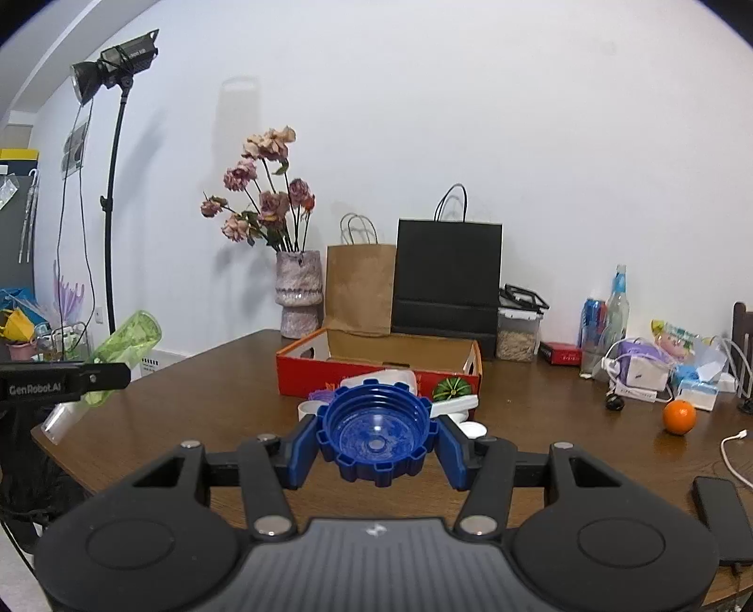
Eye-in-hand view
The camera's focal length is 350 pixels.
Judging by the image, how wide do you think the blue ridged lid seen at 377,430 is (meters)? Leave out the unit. 0.043
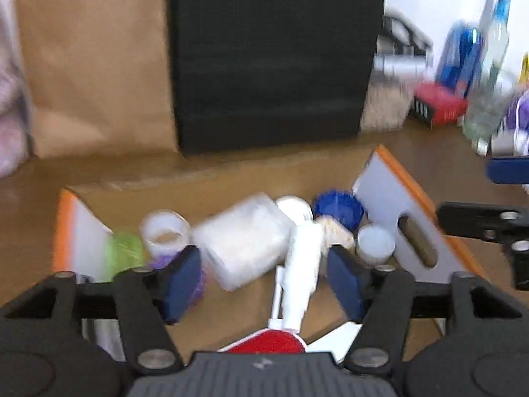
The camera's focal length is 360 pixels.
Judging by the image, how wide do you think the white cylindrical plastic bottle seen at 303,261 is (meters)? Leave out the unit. 0.027
